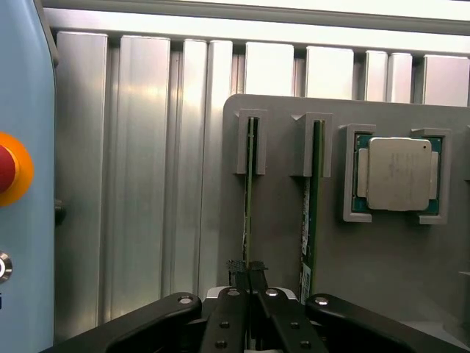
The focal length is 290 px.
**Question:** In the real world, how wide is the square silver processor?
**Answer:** 4 centimeters wide.

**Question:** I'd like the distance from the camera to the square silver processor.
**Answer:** 17 centimeters, roughly.

